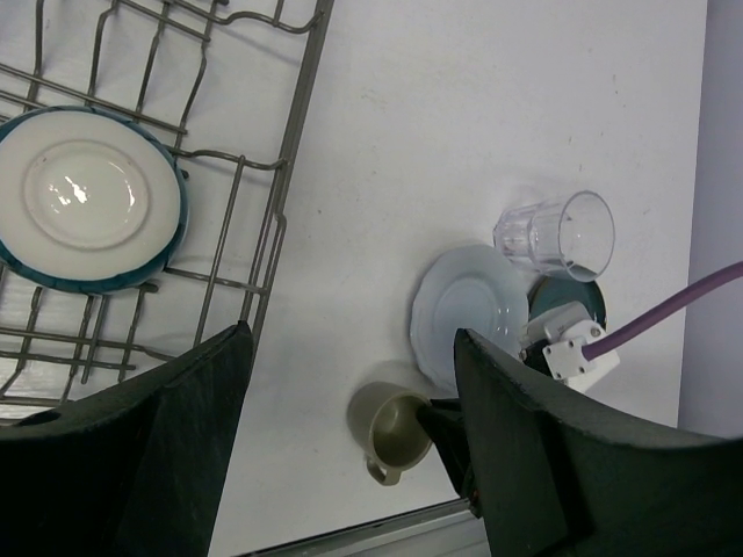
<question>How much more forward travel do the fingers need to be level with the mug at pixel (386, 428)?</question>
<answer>7.7 centimetres</answer>
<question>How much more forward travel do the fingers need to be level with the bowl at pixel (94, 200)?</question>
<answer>10.2 centimetres</answer>
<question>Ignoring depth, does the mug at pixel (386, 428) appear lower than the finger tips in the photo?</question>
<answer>yes</answer>
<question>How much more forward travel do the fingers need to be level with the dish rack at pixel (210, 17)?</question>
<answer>27.2 centimetres</answer>
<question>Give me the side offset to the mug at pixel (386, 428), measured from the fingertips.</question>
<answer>right 1.9 centimetres</answer>
